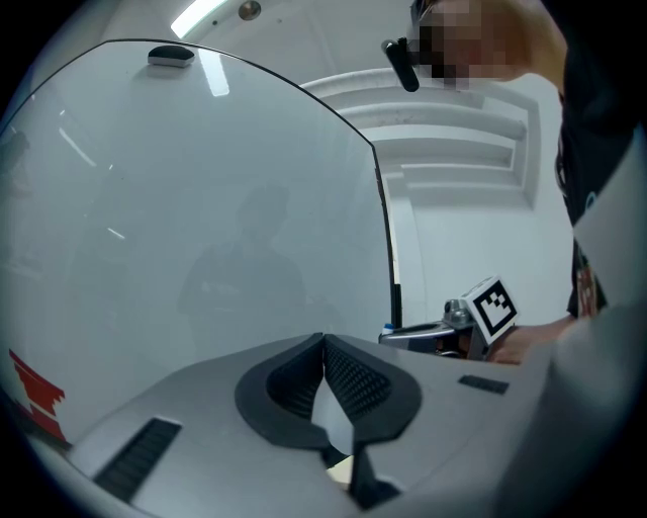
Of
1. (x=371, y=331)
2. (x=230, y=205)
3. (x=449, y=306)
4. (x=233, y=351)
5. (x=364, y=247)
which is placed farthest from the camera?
(x=364, y=247)

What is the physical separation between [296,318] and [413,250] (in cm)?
64.4

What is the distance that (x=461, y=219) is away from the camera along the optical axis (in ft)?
2.09

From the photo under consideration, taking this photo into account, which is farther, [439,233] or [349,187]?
[439,233]

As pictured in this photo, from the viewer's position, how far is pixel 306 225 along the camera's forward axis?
0.24 metres

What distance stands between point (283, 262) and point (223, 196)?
11.8 centimetres

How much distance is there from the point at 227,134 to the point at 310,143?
0.598 ft

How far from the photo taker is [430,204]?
713 millimetres

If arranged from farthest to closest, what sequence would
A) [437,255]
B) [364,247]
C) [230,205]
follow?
[437,255] → [364,247] → [230,205]

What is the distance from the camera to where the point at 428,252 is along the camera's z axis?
65.1 centimetres

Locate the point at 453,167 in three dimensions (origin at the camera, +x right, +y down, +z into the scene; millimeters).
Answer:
(848, -594, 724)

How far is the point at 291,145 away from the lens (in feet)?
0.85

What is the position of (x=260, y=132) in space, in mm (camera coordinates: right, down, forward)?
(-114, -231, 220)

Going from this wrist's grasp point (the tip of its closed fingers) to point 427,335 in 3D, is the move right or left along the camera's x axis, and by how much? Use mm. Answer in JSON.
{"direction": "right", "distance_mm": 123}

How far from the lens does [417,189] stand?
76.1cm

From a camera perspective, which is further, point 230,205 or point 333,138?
point 333,138

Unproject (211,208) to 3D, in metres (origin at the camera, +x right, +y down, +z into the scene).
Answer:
(-0.135, -0.061, 0.157)

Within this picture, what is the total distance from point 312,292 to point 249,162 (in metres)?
0.22

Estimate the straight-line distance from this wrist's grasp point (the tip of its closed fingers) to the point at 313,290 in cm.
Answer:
11.7

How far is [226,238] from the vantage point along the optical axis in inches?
6.47

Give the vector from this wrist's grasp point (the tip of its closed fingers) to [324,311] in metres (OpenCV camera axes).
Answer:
(-0.006, 0.028, 0.118)

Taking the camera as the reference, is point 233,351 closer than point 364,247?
Yes

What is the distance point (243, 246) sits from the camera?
175 millimetres

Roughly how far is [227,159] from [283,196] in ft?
0.33

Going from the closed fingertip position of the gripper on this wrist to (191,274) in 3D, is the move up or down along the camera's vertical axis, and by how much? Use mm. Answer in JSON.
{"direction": "up", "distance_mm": 36}

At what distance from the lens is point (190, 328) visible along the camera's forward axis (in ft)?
0.39

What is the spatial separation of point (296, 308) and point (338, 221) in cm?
18.1
